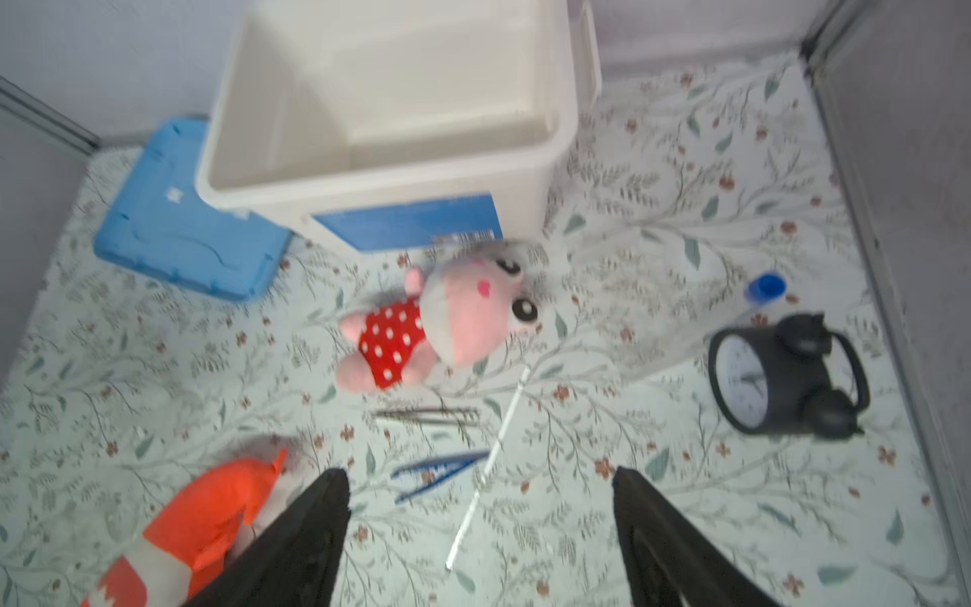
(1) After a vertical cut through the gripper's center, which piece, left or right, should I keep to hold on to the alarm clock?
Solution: right
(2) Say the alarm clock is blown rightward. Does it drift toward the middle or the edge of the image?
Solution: the edge
